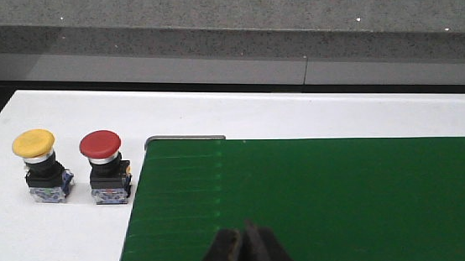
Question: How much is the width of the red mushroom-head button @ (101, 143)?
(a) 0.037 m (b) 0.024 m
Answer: (a) 0.037 m

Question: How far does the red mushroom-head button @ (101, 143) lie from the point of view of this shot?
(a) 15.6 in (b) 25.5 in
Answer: (a) 15.6 in

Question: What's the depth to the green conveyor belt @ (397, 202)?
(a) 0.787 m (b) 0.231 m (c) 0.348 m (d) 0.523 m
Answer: (c) 0.348 m

